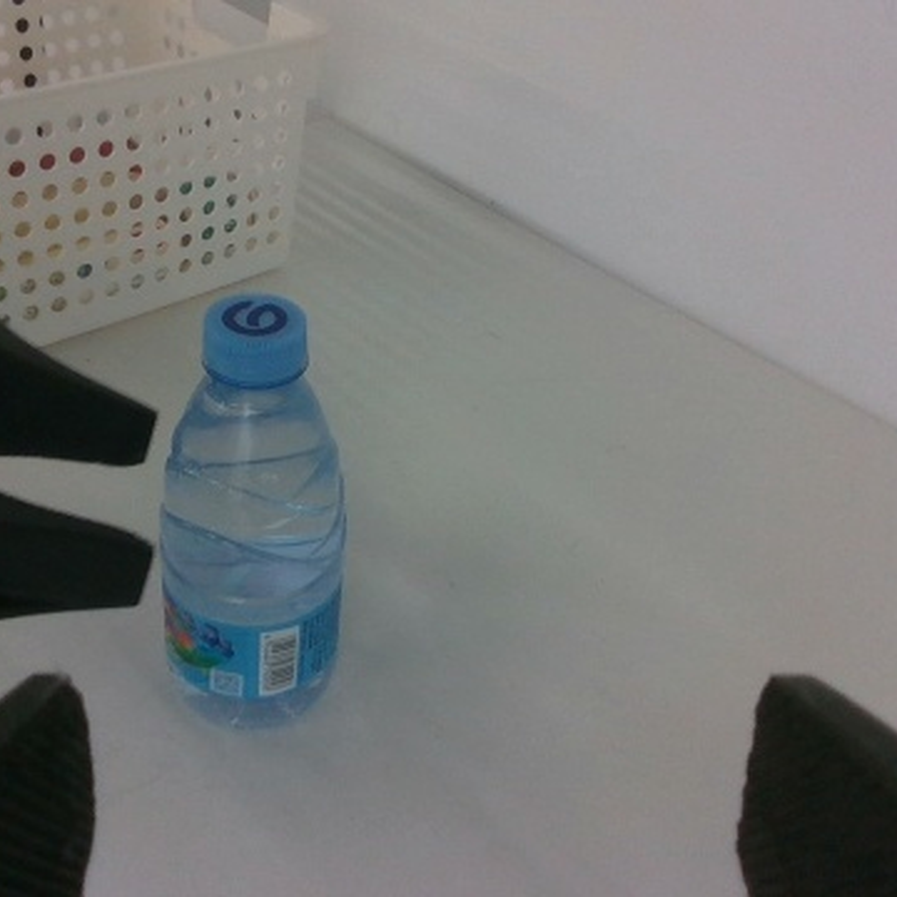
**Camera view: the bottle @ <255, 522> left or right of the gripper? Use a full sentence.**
The lateral correction needed for the bottle @ <255, 522> is to the left.

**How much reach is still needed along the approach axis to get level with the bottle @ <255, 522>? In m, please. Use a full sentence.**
For the fingertips to be even with the bottle @ <255, 522>, the arm must advance 0.221 m.

